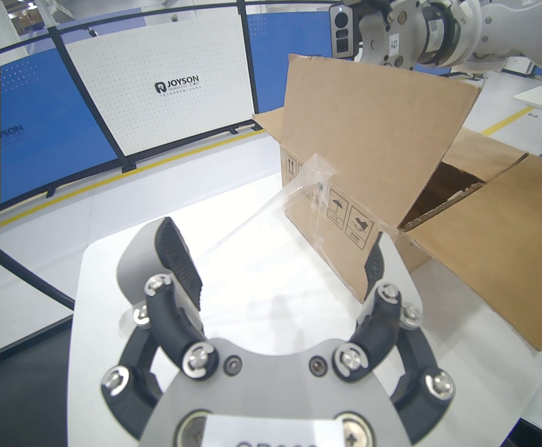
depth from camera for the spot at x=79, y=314 31.9 cm
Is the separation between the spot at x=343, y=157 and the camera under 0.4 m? Yes
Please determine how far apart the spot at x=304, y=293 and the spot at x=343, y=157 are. 21.2 cm
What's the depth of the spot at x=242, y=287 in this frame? 33.7 cm
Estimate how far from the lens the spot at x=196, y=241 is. 41.4 cm
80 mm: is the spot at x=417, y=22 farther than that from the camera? Yes
